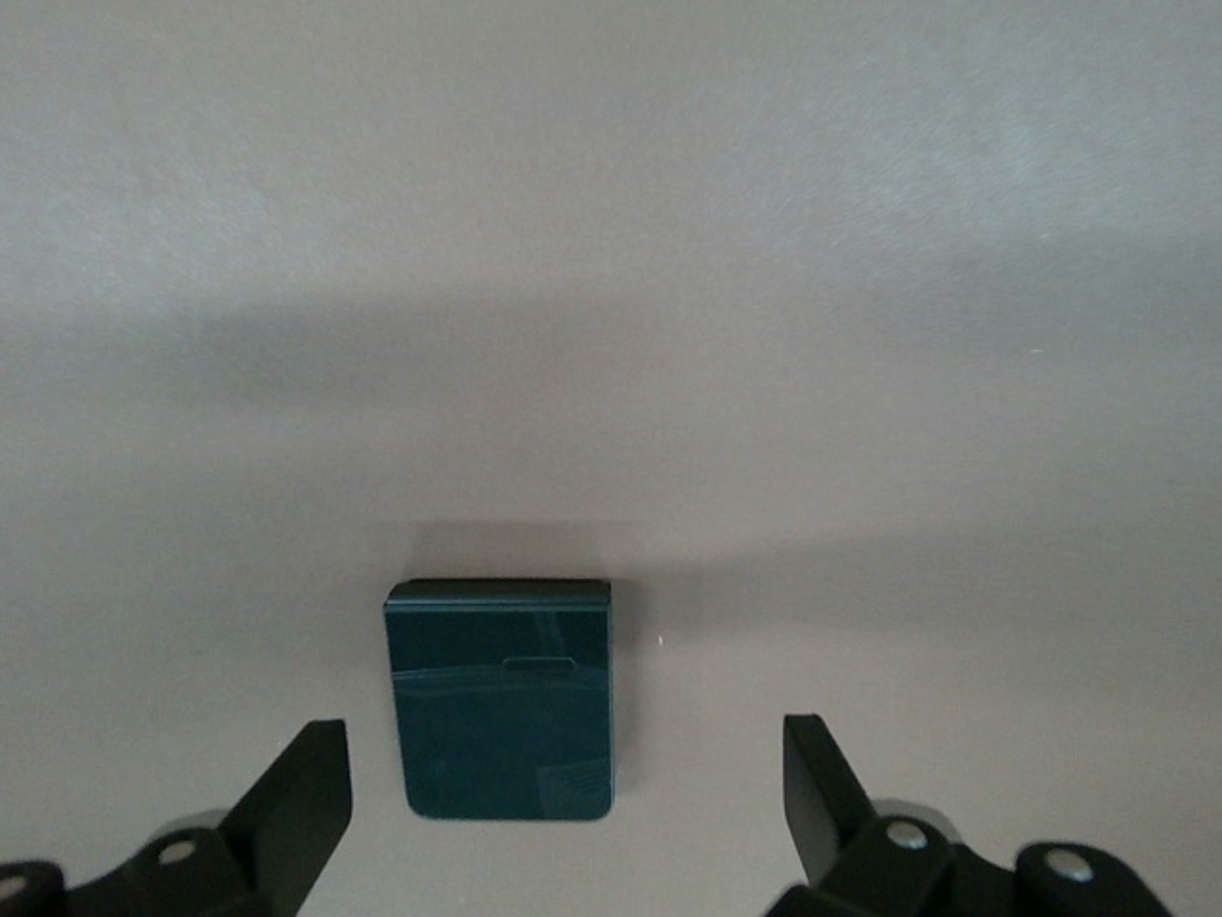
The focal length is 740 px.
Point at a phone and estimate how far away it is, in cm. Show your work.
Location: (501, 698)
Edge pixels: (395, 702), (611, 698)
Size in the image = √((611 − 395)² + (702 − 698)²) = 216 px
Real size ≈ 6.8 cm
Distance from the camera = focal length × real size ÷ size in the image = 740 × 6.8 ÷ 216 = 23.3 cm
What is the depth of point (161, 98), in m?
0.205
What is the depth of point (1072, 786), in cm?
25.4
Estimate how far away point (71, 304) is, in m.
0.222
